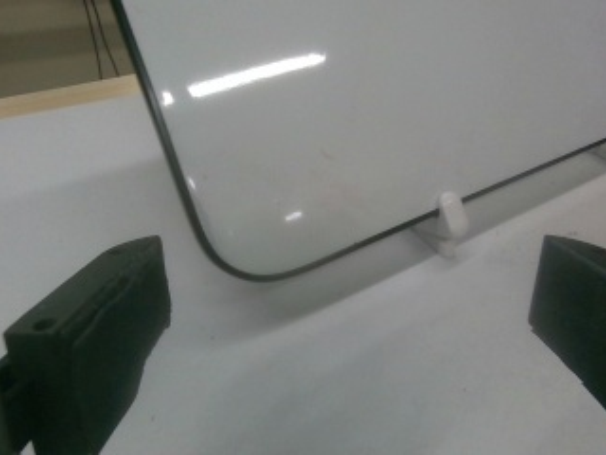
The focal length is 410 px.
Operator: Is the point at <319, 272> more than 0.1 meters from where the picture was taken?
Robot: yep
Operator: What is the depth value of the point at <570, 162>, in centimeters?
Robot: 28.5 centimeters
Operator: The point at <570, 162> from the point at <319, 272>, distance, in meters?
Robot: 0.207 meters
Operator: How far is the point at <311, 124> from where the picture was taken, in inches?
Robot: 7.1 inches
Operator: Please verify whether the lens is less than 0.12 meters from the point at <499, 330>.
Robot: nope
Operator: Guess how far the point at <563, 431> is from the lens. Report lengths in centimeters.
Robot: 15.5 centimeters
